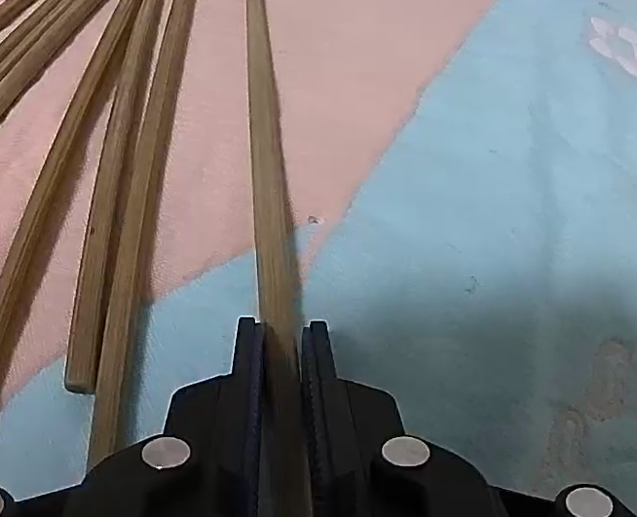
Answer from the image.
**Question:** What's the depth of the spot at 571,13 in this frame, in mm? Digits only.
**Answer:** 231

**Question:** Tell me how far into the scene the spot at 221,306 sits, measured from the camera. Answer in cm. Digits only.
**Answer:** 14.0

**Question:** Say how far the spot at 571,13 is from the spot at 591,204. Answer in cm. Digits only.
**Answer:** 11.5

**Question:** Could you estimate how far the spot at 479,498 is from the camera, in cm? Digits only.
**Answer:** 7.2

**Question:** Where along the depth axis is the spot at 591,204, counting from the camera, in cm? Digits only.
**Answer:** 16.6

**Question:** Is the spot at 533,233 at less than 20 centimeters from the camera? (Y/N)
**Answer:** Y

